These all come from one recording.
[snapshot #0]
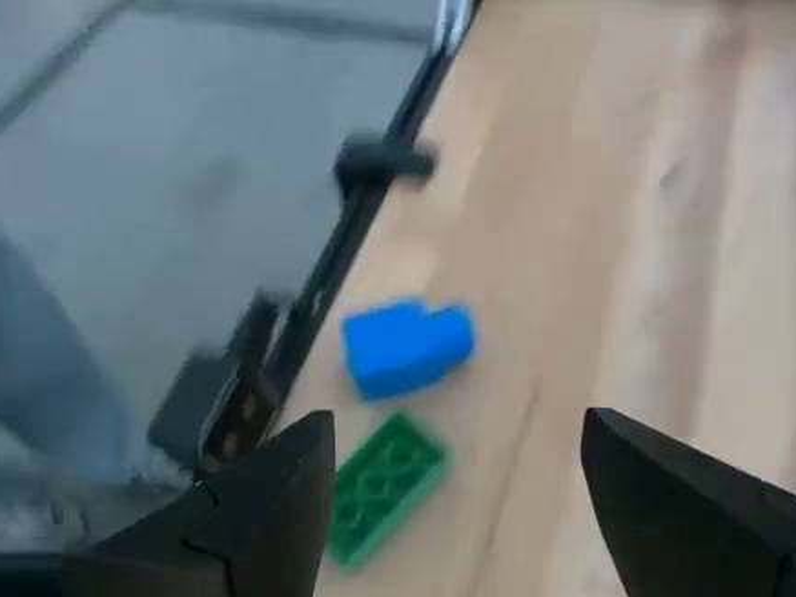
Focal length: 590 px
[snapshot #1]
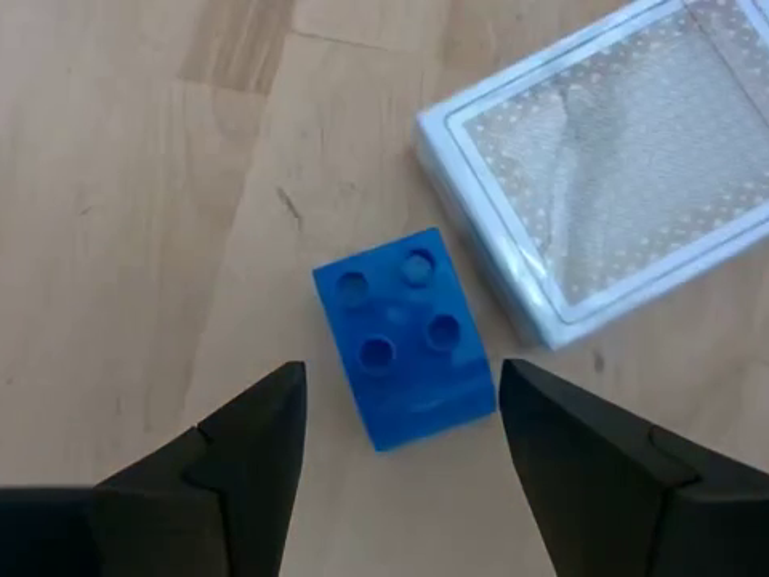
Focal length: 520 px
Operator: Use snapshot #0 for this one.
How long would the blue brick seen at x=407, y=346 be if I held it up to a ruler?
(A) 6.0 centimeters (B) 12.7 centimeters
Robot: A
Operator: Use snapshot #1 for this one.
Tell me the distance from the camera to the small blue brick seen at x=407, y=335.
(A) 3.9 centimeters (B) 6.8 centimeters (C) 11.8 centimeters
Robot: C
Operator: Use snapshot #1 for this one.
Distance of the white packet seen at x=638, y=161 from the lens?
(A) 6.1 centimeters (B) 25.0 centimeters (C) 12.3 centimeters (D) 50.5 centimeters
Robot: C
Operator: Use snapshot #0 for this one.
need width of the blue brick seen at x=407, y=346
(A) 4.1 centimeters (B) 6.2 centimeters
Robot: A
